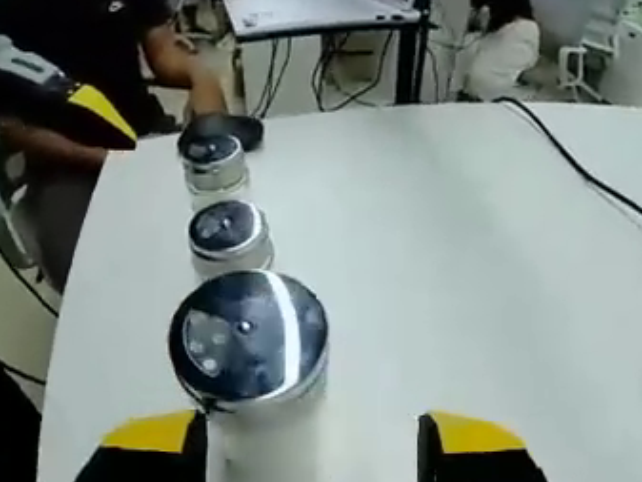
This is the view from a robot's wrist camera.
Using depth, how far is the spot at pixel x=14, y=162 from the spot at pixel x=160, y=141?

22.2 inches

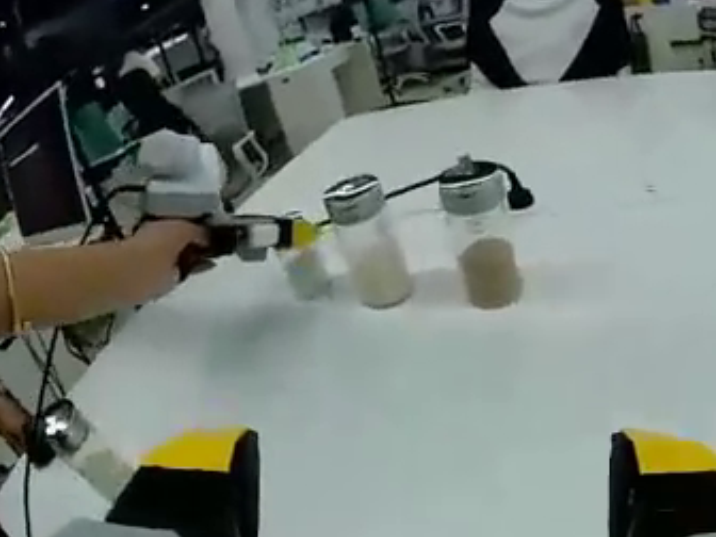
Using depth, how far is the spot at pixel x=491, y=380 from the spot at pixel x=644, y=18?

108.0 inches

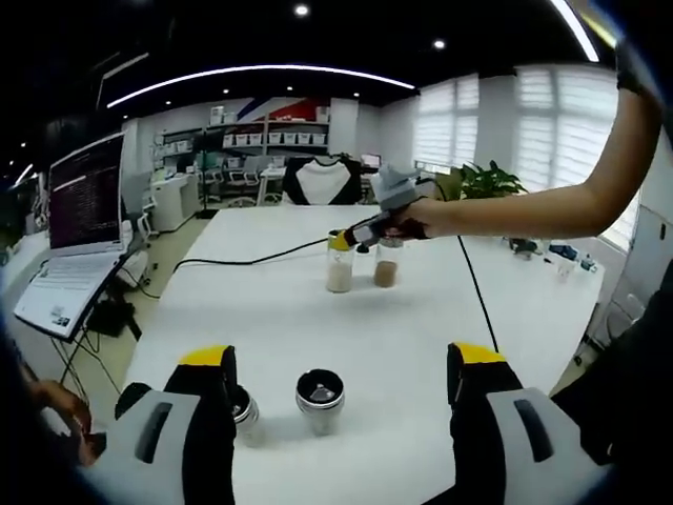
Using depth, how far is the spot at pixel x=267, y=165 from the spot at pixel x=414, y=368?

172.2 inches

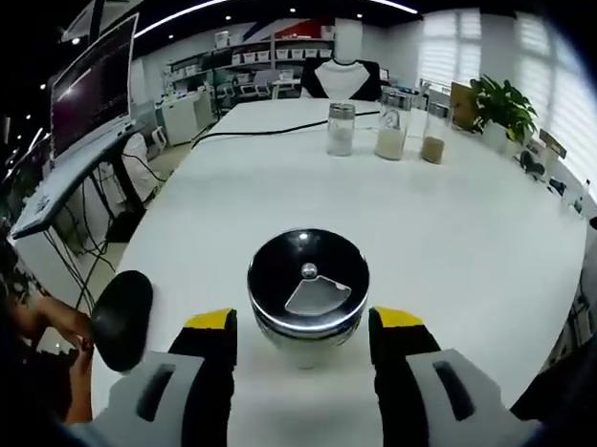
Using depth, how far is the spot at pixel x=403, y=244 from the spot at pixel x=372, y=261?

1.7 inches

